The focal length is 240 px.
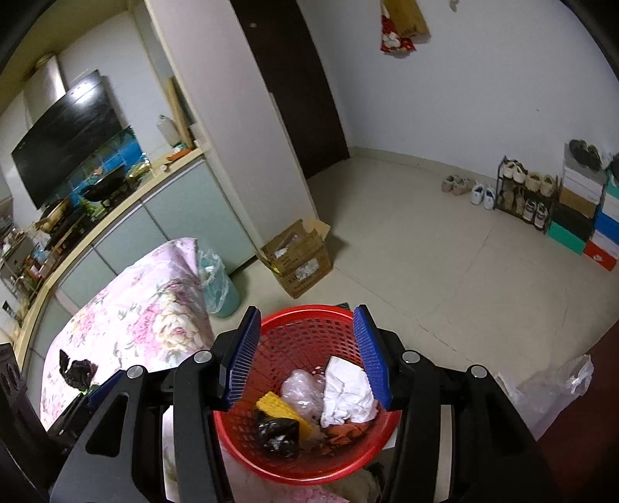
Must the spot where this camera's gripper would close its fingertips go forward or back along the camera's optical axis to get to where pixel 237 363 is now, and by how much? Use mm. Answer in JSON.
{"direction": "back", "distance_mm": 51}

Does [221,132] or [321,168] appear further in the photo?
[321,168]

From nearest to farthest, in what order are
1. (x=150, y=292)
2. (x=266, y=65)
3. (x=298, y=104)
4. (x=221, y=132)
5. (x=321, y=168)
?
(x=150, y=292)
(x=221, y=132)
(x=266, y=65)
(x=298, y=104)
(x=321, y=168)

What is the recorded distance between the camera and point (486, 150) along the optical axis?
1.124 meters

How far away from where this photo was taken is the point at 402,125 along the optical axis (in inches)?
62.08

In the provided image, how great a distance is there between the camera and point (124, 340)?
301 millimetres

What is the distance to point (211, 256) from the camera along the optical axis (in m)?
1.117

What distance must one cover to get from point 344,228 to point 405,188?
0.578 m

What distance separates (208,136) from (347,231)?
0.937 meters

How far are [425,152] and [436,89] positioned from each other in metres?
0.546

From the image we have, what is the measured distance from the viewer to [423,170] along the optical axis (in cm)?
165.1

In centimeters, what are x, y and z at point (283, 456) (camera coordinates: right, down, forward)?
(-2.6, 21.9, 18.8)

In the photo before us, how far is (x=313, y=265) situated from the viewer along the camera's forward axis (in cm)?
112.4

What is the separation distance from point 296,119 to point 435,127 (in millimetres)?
1133

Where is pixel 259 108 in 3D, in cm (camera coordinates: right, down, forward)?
(-19.4, -58.5, 81.7)

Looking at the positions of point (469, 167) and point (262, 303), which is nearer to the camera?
point (262, 303)

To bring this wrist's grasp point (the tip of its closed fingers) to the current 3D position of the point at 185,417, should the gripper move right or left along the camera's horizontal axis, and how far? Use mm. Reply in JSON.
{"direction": "left", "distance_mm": 35}

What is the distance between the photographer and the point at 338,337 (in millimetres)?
286

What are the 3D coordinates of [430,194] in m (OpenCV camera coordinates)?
(0.826, -0.402, 1.409)

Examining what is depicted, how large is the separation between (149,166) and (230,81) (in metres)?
0.949

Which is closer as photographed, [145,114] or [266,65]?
[145,114]

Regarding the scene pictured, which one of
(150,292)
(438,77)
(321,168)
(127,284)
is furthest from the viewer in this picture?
(321,168)

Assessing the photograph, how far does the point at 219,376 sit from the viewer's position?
6.9 cm

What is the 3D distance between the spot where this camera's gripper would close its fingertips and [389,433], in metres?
0.133

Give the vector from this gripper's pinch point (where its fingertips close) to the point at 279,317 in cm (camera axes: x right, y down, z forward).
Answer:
(-3.5, 4.0, 14.9)

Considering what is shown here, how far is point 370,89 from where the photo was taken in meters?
1.533

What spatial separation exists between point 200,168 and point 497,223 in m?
1.634
